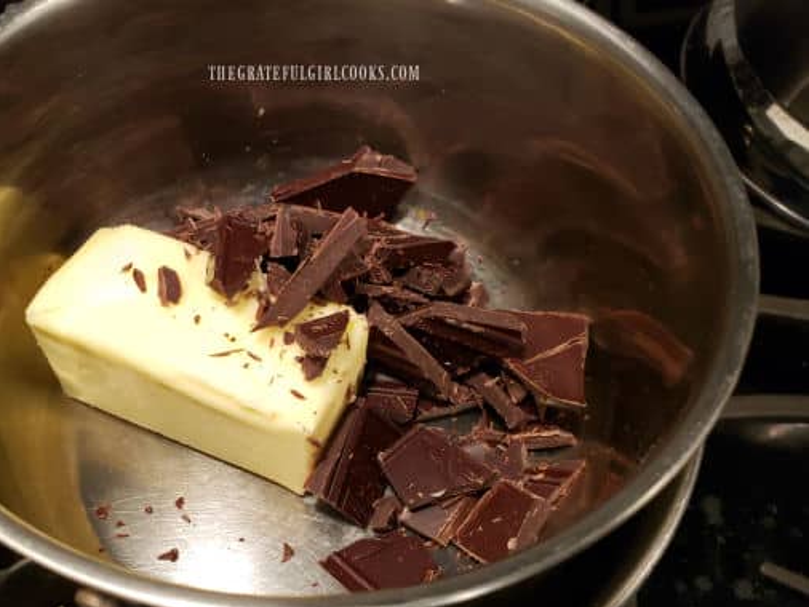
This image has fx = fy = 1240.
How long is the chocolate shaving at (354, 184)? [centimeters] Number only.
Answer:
3.9
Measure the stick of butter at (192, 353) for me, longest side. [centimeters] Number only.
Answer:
7.9
